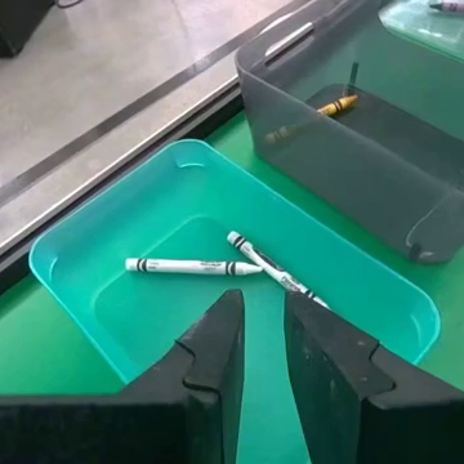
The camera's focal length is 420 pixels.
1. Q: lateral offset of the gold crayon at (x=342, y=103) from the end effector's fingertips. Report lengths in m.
right by 0.087
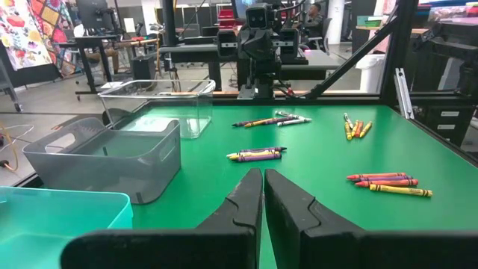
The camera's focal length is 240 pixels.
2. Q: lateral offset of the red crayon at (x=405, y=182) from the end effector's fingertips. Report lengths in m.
right by 0.235
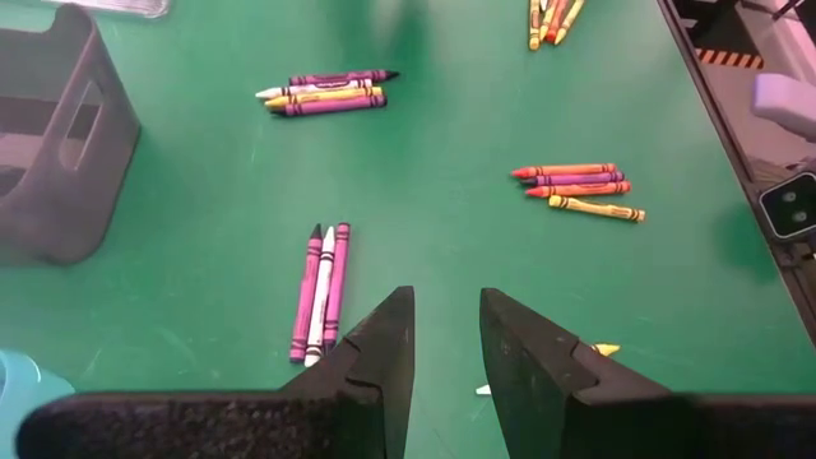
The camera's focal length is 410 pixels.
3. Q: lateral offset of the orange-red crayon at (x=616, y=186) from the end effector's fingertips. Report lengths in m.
right by 0.156
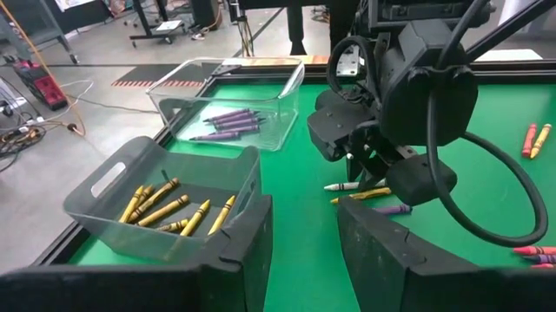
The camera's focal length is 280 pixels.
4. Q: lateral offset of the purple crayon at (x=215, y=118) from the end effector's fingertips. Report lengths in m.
left by 0.125
